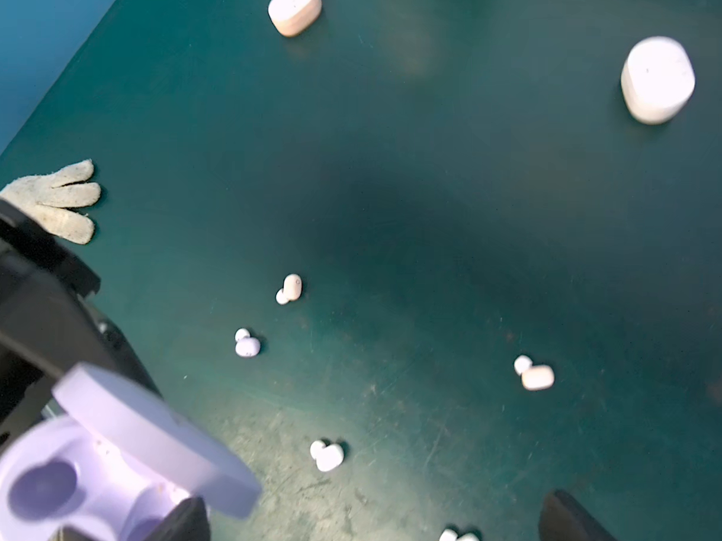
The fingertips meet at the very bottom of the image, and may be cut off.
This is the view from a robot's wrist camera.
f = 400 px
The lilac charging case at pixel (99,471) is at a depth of 10 centimetres.
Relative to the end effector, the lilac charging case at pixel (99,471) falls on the left.
